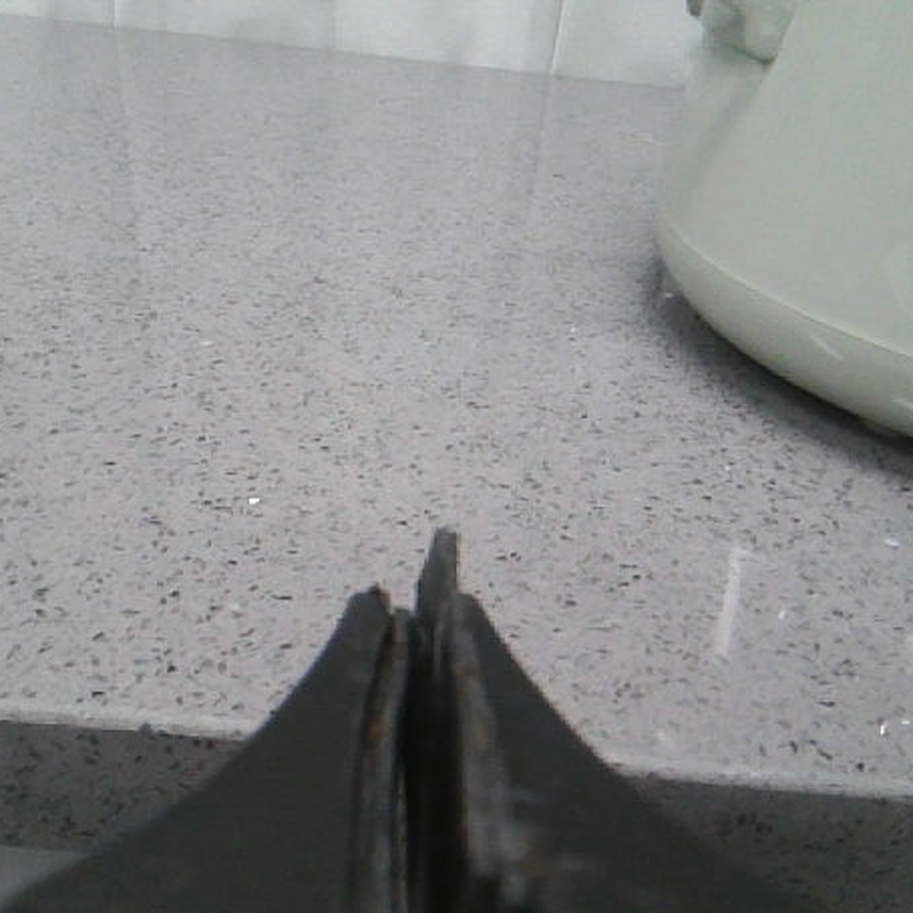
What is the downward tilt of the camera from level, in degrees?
approx. 32°
